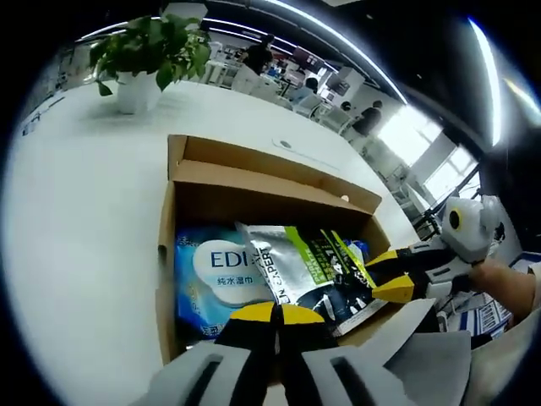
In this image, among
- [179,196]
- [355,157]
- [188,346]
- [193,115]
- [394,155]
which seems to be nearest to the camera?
[188,346]

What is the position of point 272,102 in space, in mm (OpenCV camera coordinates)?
(-98, -1905, 2440)

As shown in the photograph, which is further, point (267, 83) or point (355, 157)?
point (267, 83)

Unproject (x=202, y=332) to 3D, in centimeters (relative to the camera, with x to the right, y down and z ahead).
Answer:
(-6.3, 9.4, 11.7)

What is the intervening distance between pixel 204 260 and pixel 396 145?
531.1 cm

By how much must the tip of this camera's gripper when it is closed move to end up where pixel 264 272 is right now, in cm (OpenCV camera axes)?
(-0.8, -1.1, 0.6)

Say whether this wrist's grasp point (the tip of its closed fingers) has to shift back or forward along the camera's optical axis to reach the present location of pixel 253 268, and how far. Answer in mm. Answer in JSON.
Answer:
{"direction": "forward", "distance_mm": 46}

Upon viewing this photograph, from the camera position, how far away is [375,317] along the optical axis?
0.552 feet

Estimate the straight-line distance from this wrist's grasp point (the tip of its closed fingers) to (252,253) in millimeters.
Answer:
35

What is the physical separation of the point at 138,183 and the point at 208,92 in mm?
648

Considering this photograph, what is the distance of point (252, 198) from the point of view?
0.174m

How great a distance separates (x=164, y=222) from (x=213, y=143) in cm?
20.2

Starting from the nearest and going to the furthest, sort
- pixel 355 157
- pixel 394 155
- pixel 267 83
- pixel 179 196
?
pixel 179 196
pixel 355 157
pixel 267 83
pixel 394 155

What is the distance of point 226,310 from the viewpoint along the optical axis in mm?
135

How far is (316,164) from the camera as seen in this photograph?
52.8 cm

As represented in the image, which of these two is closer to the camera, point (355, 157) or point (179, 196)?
point (179, 196)

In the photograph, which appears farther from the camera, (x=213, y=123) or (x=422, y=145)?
(x=422, y=145)

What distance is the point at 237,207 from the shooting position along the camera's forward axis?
17.7 cm

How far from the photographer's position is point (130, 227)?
6.45 inches

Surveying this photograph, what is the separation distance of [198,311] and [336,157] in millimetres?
734

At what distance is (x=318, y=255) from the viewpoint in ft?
0.578

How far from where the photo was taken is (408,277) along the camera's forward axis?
0.146 m

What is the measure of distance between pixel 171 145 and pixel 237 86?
8.987 ft

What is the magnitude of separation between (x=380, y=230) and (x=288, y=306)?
0.223 m

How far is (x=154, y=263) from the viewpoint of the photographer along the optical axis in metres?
0.158

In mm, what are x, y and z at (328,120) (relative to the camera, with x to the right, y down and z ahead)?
(898, -1799, 2770)

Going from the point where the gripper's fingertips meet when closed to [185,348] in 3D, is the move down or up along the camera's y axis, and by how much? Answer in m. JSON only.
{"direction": "down", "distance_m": 0.054}
